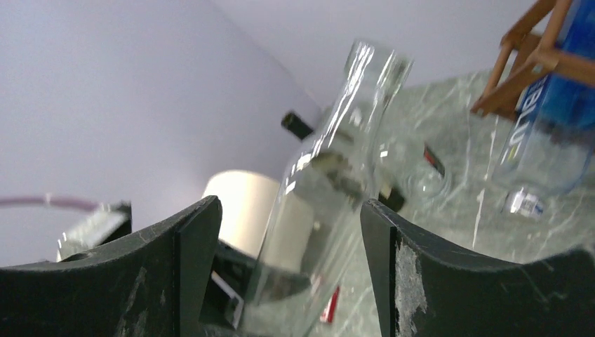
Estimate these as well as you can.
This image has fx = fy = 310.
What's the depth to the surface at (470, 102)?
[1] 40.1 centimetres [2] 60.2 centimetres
[2]

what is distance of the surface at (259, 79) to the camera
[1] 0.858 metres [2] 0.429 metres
[1]

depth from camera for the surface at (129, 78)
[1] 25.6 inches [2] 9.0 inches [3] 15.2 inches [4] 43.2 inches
[1]

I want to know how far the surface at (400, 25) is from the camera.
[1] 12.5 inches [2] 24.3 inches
[2]

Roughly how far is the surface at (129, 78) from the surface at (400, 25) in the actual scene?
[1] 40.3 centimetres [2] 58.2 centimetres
[2]

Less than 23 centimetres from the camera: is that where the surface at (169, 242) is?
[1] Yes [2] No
[1]

